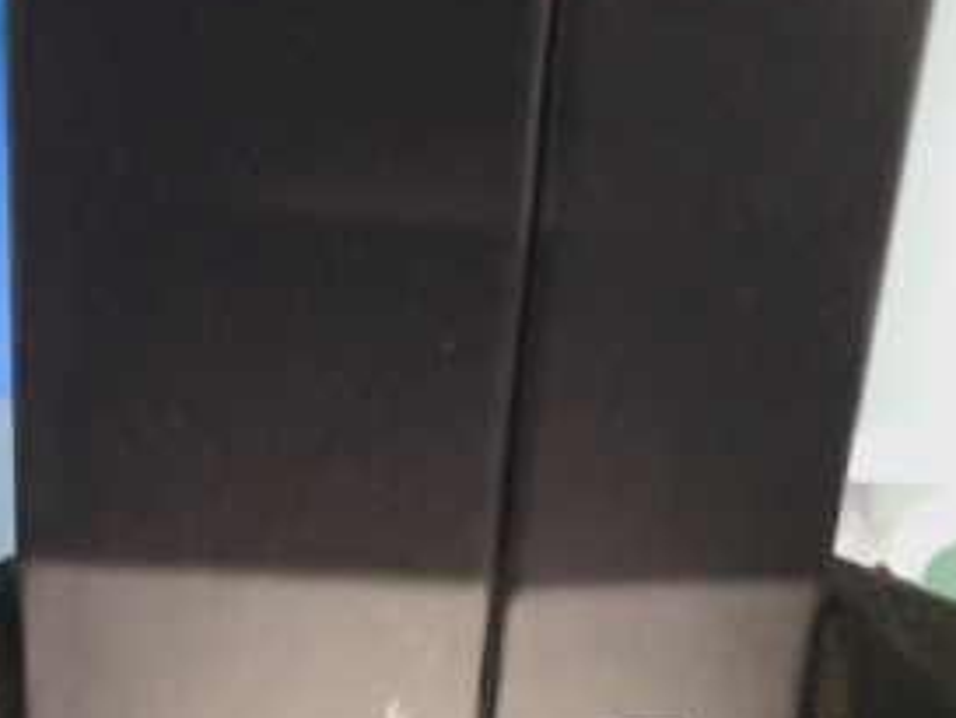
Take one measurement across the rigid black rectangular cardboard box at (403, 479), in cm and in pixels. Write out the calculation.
Actual span ≈ 5.1 cm
Edges: (19, 479), (842, 479)
Apparent span = 842 - 19 = 823 px
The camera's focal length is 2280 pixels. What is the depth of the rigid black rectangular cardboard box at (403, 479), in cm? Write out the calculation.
Depth = focal length × actual span / apparent span = 2280 × 5.1 / 823 = 14.1 cm
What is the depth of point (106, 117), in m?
0.128
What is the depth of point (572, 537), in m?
0.142
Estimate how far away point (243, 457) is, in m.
0.139
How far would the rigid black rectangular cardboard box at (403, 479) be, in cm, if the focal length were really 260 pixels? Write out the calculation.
Depth = focal length × actual span / apparent span = 260 × 5.1 / 823 = 1.6 cm
